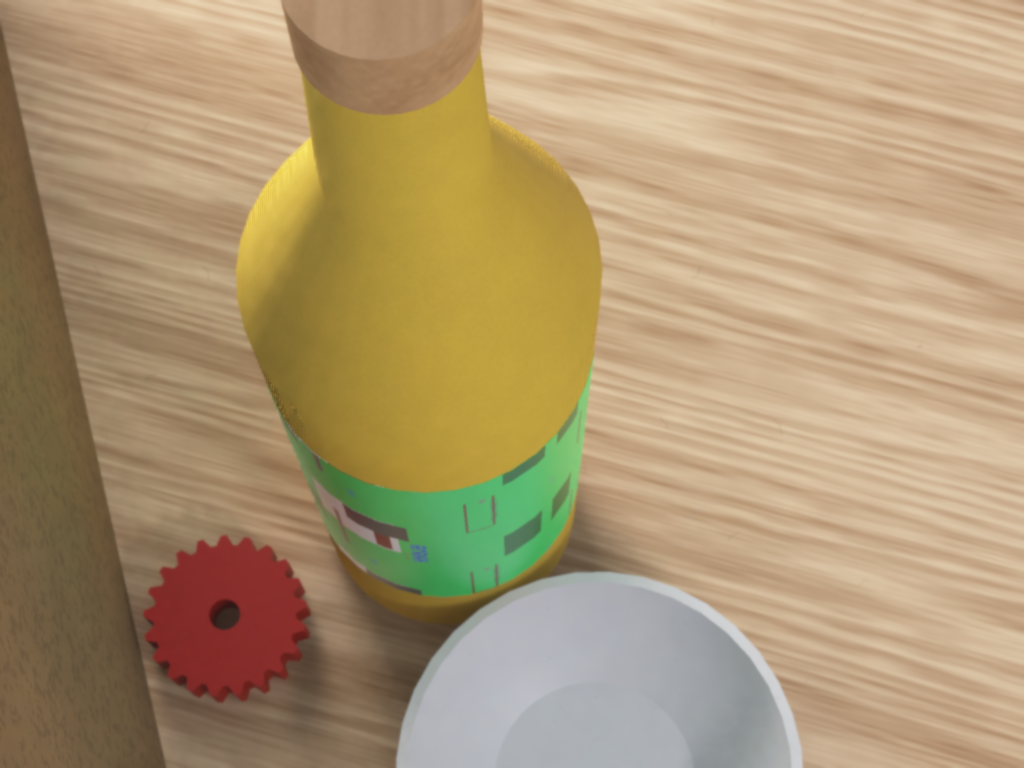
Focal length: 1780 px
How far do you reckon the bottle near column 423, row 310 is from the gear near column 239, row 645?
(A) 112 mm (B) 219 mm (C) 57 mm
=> B
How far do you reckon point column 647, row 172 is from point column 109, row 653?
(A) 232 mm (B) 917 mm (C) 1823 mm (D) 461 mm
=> A
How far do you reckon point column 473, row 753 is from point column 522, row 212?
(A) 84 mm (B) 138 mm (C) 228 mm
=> C
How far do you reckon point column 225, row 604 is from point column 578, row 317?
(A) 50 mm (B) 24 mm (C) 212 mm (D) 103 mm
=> C
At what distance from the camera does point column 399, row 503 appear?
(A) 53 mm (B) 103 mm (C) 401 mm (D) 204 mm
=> C
